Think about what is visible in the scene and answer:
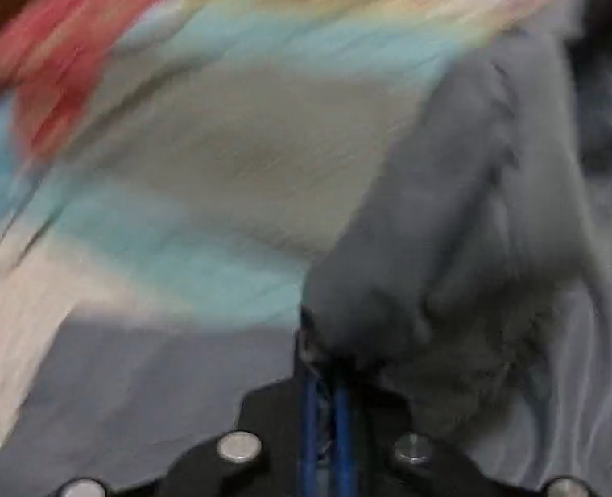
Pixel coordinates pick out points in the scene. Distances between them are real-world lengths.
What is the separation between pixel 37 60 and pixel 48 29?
0.067 metres

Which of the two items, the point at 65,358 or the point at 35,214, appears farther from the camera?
the point at 35,214

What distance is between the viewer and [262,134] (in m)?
0.539

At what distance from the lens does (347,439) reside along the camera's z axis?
0.284 ft

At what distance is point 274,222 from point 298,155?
7.6cm

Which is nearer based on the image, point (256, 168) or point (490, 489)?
point (490, 489)

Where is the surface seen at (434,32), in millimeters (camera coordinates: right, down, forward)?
(139, -236, 496)

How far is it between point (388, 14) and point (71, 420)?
52.2 centimetres

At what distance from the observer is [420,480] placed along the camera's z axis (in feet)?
0.237

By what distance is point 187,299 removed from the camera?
0.487 metres

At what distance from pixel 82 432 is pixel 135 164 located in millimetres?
395

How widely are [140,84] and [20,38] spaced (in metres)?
0.296

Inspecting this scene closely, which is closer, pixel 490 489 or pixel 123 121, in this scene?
pixel 490 489

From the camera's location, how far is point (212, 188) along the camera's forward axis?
542 mm

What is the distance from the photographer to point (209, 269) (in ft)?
1.666

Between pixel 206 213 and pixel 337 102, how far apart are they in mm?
184

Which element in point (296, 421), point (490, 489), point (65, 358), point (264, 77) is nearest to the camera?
point (490, 489)

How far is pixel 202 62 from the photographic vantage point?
62.4cm

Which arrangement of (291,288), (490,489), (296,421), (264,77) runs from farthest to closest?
(264,77), (291,288), (296,421), (490,489)

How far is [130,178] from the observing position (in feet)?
1.958

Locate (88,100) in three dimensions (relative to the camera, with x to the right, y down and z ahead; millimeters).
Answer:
(-315, -213, 652)

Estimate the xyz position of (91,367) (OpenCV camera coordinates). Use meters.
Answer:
(-0.152, 0.084, 0.324)

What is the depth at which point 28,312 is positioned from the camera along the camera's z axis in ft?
1.644
